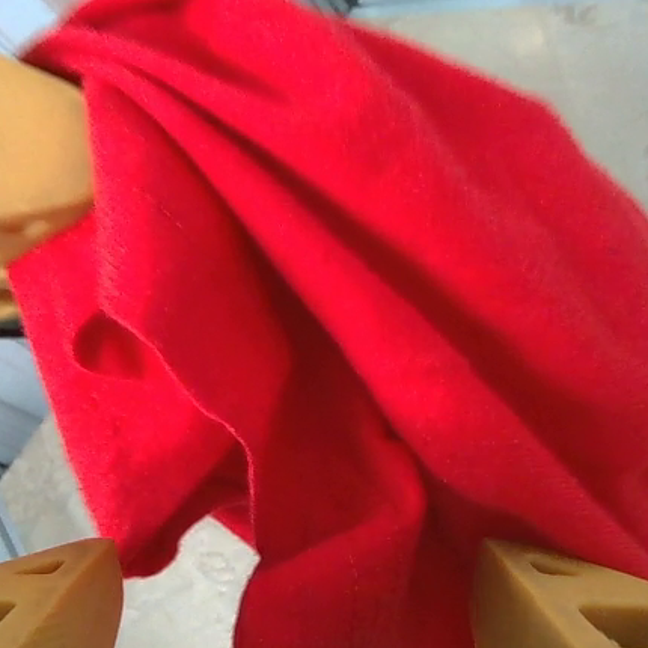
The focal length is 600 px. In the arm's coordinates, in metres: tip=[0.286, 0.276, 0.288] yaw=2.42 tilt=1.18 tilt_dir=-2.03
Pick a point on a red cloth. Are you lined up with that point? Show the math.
Red cloth: at (353, 317)
Where the gripper would land if lowered vertically: (296, 566)
Offset right in the image: about 0.025 m
Offset up in the image: about 0.023 m
Image right, in the arm's axes = (cos(yaw), sin(yaw)) = (cos(2.42), sin(2.42)) = (-0.751, 0.661)
Image up, in the arm's axes = (-sin(yaw), cos(yaw)) = (-0.661, -0.751)
Move = offset right * image right + offset up * image up = 0.025 * (-0.751, 0.661) + 0.023 * (-0.661, -0.751) = (-0.034, -0.001) m
New position = tip + move = (0.286, 0.276) + (-0.034, -0.001) = (0.252, 0.275) m
Distance to move = sqrt((-0.034)^2 + (-0.001)^2) = 0.034 m
Lined up (within 0.02 m)? 0.034 >= 0.02, so no
